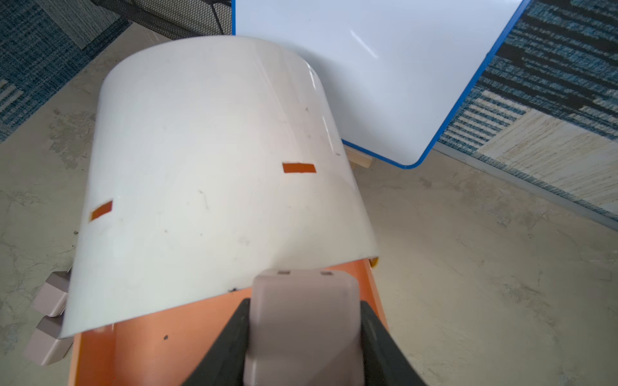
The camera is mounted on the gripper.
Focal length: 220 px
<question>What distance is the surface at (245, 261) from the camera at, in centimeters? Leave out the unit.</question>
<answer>10.8</answer>
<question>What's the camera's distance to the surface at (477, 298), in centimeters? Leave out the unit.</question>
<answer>33.6</answer>
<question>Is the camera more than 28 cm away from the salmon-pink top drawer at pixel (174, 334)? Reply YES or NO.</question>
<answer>NO</answer>
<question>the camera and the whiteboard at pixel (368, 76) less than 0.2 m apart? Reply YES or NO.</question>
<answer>NO</answer>
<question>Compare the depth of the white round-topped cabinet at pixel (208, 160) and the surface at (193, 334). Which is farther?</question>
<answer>surface at (193, 334)</answer>
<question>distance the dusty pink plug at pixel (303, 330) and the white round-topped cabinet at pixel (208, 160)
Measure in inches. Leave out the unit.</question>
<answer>3.9</answer>
